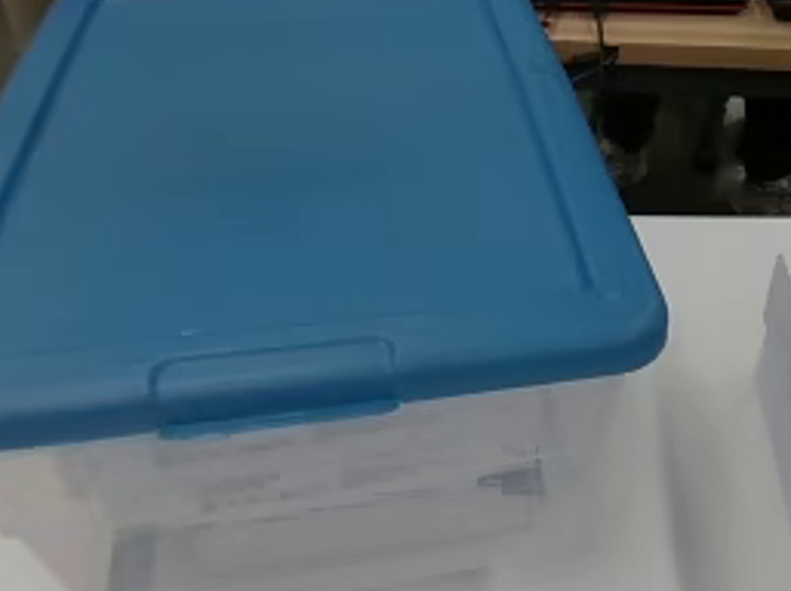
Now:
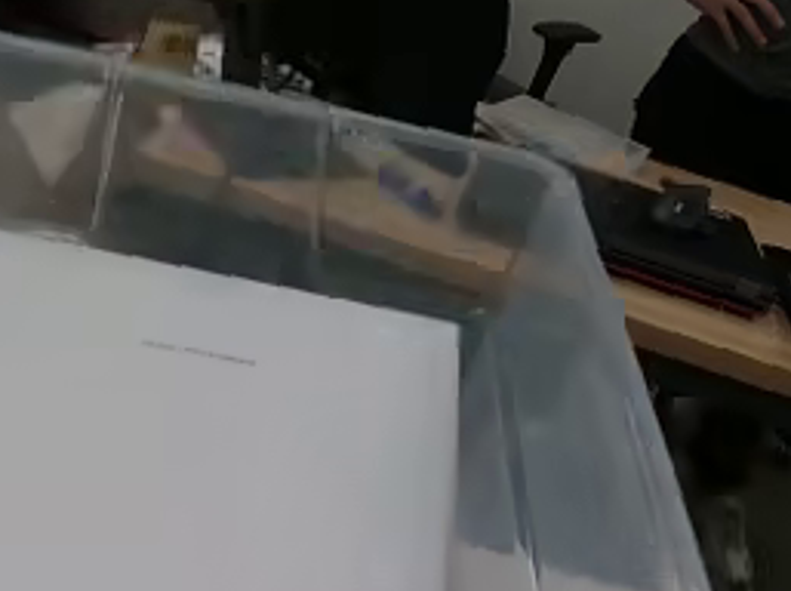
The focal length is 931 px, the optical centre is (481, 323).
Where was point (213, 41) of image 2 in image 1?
out of view
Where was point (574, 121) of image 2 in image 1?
out of view
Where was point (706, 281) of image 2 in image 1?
out of view
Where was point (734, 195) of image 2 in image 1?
out of view
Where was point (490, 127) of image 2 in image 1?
out of view
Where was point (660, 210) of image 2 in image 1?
out of view
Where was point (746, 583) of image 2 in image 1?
out of view
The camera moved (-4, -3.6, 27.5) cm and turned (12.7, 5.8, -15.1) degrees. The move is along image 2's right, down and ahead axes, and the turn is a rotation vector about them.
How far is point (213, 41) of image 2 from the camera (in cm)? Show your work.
Same point in image 1: out of view, so can't triangulate
Depth by eye ≈ 122.7 cm
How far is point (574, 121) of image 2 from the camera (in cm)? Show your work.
Same point in image 1: out of view, so can't triangulate
Depth by eye ≈ 146.5 cm
